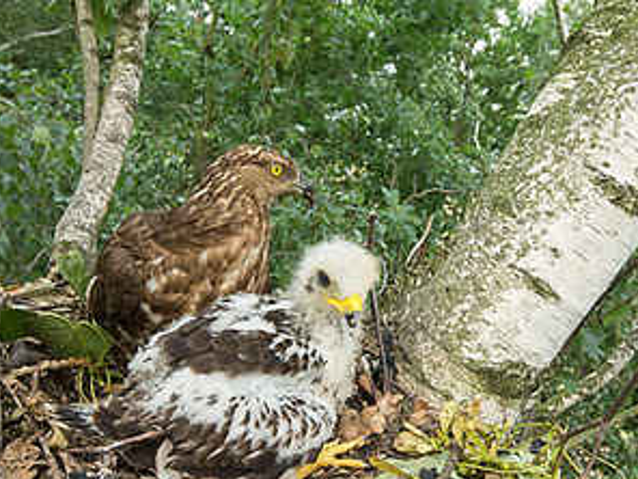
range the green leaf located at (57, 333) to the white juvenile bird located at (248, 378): 0.281 m.
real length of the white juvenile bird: 0.423 m.
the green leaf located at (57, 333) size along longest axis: 0.161 m.
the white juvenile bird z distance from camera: 1.082 m.
